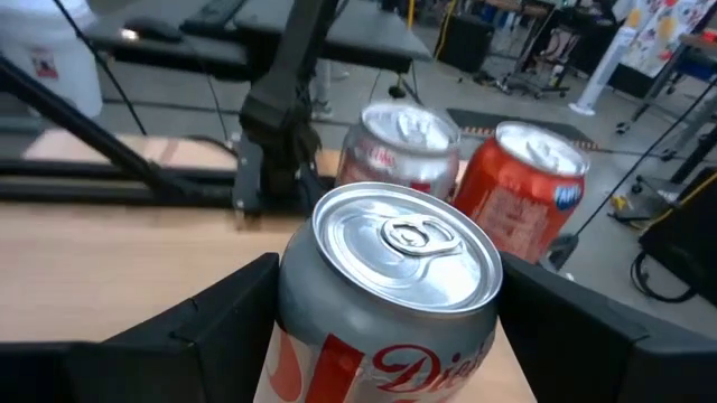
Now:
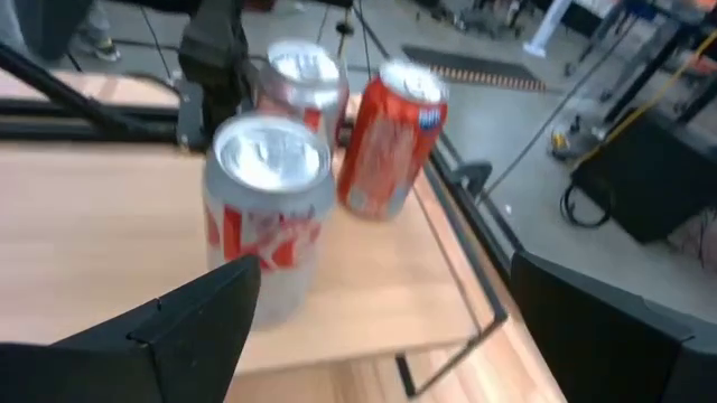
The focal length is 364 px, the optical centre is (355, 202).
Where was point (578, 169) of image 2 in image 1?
[647, 234]
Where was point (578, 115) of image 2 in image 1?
[639, 176]
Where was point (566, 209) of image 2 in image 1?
[638, 280]
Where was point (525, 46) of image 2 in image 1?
[573, 107]
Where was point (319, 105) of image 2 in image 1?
[428, 175]
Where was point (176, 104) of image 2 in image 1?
[233, 167]
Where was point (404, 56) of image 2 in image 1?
[449, 118]
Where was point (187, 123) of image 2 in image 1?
[243, 187]
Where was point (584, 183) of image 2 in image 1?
[657, 251]
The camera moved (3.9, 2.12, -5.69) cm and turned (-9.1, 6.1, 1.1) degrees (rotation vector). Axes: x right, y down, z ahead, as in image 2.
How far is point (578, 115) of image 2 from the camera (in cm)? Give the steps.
In image 1: (639, 176)
Lens distortion: small
With the camera's turn undone = (639, 176) rotated by (9.1, -6.1, -1.1) degrees = (586, 116)
Shift in x = 586 - 578 = 8 px, too small to triangulate
Depth ≈ 299.9 cm
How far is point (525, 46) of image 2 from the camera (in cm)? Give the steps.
In image 1: (573, 107)
Lens distortion: small
With the camera's turn undone = (573, 107) rotated by (9.1, -6.1, -1.1) degrees = (531, 46)
Shift in x = 531 - 525 = 6 px, too small to triangulate
Depth ≈ 420.2 cm
